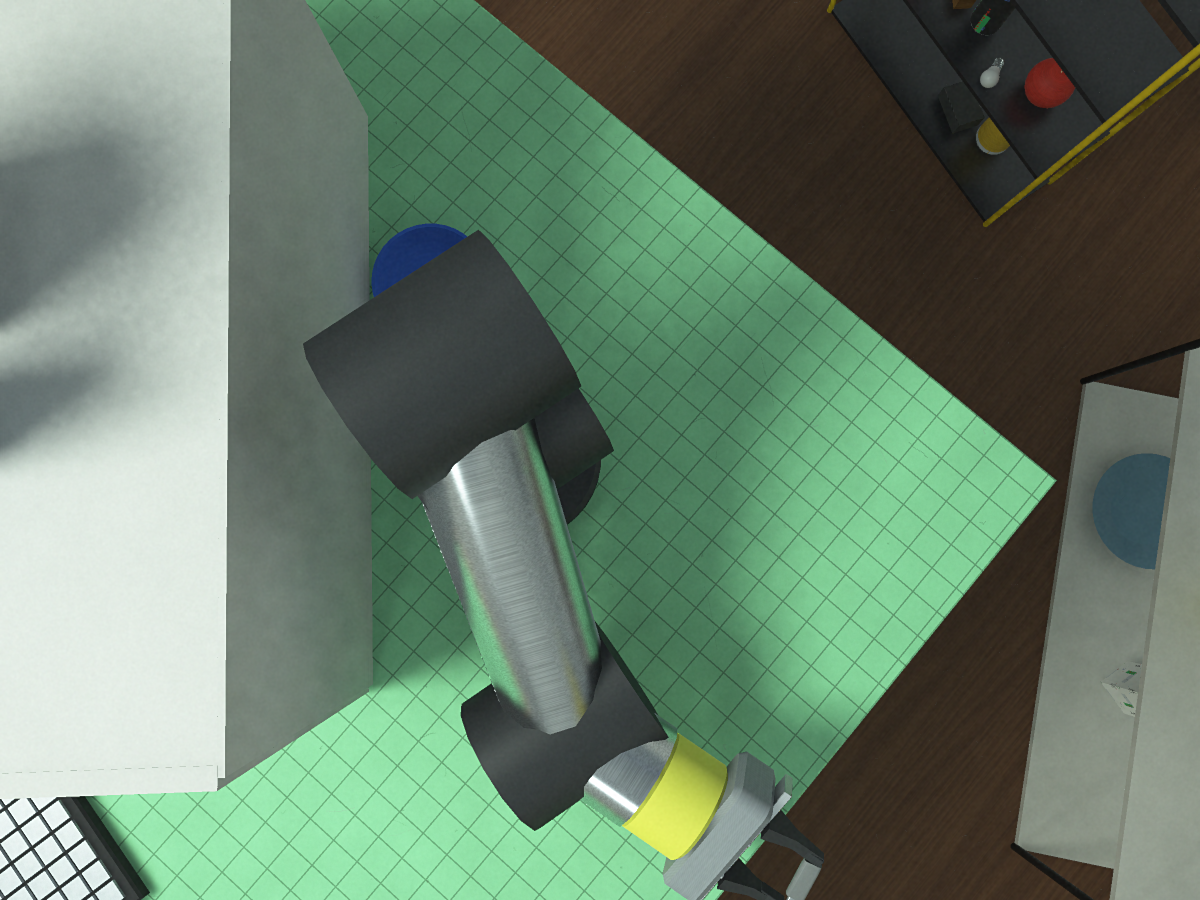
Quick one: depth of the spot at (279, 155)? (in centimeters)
55.2
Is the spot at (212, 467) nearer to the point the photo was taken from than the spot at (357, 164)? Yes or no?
yes
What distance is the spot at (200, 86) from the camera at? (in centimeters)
47.8
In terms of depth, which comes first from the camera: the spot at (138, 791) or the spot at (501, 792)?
spot at (138, 791)
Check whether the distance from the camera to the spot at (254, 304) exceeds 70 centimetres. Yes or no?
no
